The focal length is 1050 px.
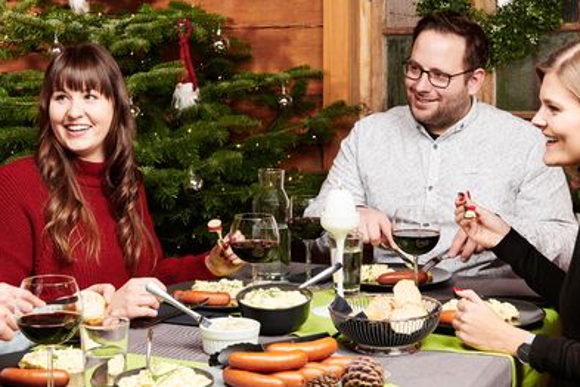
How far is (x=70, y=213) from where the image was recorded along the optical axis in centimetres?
292

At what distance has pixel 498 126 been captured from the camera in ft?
11.9

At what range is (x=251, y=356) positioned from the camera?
74.4 inches

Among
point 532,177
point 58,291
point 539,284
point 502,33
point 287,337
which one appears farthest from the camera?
point 502,33

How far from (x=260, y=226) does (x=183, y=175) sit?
1356mm

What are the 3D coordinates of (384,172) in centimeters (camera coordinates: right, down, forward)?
(33, -7, 366)

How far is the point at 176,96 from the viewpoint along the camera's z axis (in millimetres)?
4026

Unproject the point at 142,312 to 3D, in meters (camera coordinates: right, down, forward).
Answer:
(-0.33, 0.26, 2.34)

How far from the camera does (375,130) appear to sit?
3.77 m

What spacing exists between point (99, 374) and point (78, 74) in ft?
4.65

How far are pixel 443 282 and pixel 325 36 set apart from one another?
176 cm

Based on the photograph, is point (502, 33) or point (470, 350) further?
point (502, 33)

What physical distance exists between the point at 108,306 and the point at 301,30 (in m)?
2.35

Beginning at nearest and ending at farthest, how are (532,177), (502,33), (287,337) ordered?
(287,337) → (532,177) → (502,33)

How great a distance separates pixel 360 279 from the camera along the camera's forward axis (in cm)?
276

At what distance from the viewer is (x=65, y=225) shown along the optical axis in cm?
291

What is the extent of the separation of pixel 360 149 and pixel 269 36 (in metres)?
0.97

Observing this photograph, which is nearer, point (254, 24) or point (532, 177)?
point (532, 177)

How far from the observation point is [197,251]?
4269 millimetres

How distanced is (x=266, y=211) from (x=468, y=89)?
1099 millimetres

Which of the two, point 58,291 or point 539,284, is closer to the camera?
point 58,291

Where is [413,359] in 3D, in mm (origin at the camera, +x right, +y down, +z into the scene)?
(248, 333, 2154)

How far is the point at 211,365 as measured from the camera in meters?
2.01
